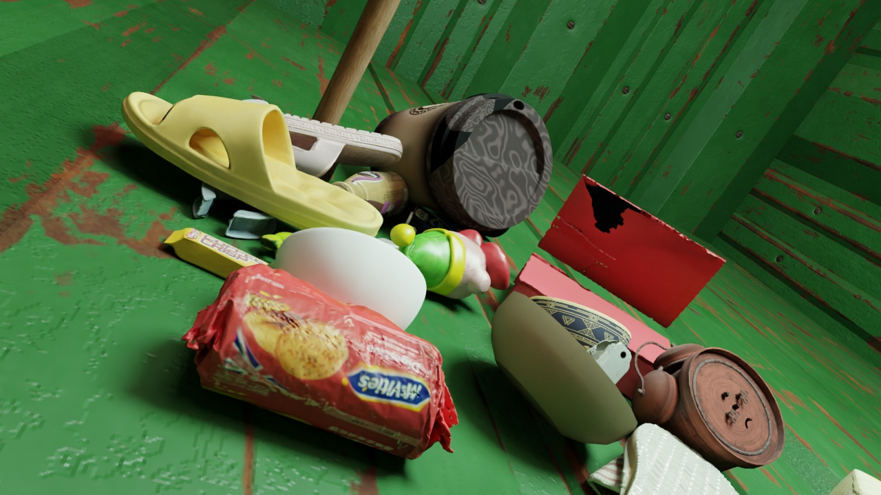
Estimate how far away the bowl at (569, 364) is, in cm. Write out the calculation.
Edge pixels: (497, 307), (623, 438)
Real size ≈ 15.5 cm
Size in the image = √((623 - 497)² + (438 - 307)²) = 182 px
Focal length ≈ 630 px
Distance = focal length · real size / size in the image = 630 · 15.5 / 182 = 53.7 cm
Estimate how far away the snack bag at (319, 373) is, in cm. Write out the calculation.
Edge pixels: (192, 323), (457, 417)
Real size ≈ 17.6 cm
Size in the image = √((457 - 192)² + (417 - 323)²) = 281 px
Distance = focal length · real size / size in the image = 630 · 17.6 / 281 = 39.5 cm
